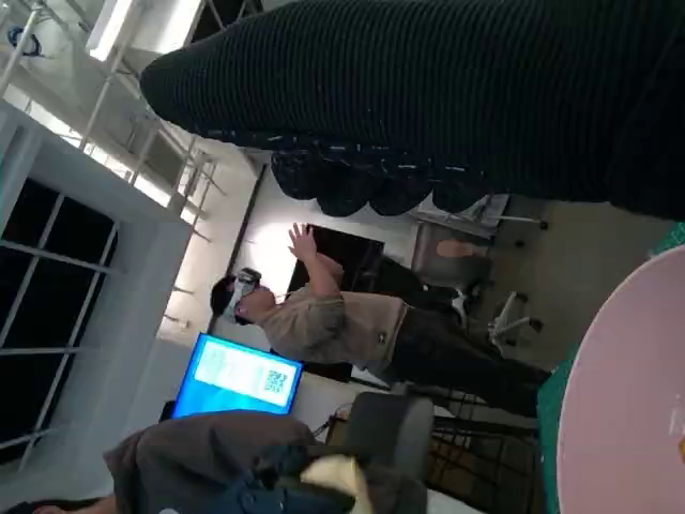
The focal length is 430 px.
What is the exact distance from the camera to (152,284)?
135.76 inches

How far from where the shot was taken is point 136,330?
335.7 cm

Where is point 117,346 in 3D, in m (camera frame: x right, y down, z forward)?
(-1.713, 0.695, 3.277)

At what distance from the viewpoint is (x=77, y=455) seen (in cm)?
312.3

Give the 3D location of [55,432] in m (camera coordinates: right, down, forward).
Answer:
(-2.090, 1.289, 3.131)

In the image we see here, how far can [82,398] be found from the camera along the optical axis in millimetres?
3197

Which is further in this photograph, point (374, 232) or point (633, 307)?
point (374, 232)

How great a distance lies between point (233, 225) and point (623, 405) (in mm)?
4290

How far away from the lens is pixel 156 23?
9.038 feet

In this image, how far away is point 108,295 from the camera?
3.336m

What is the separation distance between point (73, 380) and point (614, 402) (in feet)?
12.310

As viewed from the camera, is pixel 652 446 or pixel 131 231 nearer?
pixel 652 446

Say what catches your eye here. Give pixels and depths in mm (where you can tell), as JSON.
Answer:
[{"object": "glove", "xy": [450, 96]}, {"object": "blue screen", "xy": [238, 377], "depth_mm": 2966}, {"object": "person", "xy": [353, 332], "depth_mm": 1630}]

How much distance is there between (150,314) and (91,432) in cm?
93.3

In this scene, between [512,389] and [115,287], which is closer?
[512,389]

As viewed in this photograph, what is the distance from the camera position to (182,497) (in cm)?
78.7

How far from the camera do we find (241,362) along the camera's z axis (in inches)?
117.92

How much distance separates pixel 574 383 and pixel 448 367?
1446mm
